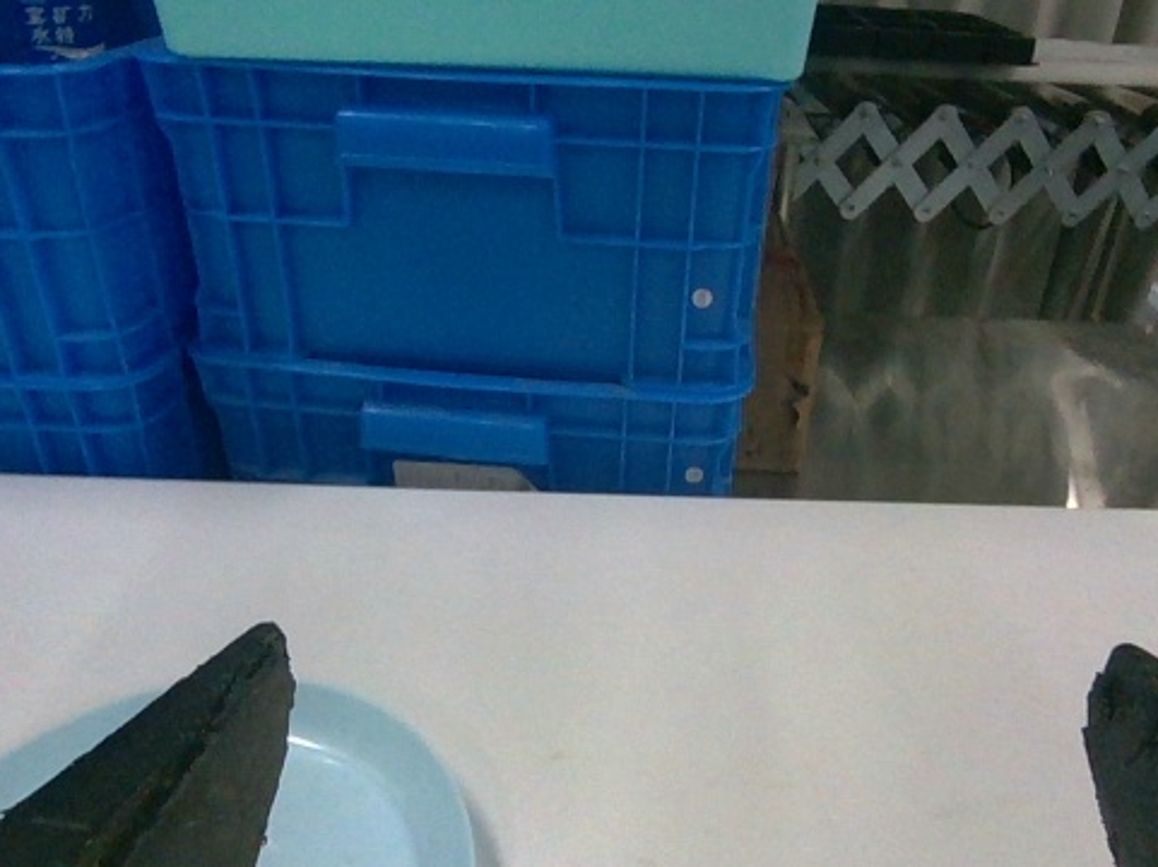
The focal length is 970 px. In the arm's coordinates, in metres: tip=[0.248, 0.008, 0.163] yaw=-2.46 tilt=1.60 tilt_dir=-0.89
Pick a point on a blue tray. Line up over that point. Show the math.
Blue tray: pixel (359, 858)
Going straight down, the gripper lands: below the image
Error right in the image ~ -0.089 m
Error up in the image ~ 0.135 m
Image right, in the arm's axes = (cos(yaw), sin(yaw)) = (cos(-2.46), sin(-2.46)) = (-0.777, -0.630)
Image up, in the arm's axes = (-sin(yaw), cos(yaw)) = (0.630, -0.777)
Move = error right * image right + error up * image up = -0.089 * (-0.777, -0.630) + 0.135 * (0.630, -0.777) = (0.154, -0.049) m
Goal = tip + move = (0.248, 0.008) + (0.154, -0.049) = (0.402, -0.041) m
Length of the move = sqrt(0.154**2 + (-0.049)**2) = 0.162 m
Already lined up (within 0.02 m)? 0.162 >= 0.02, so no
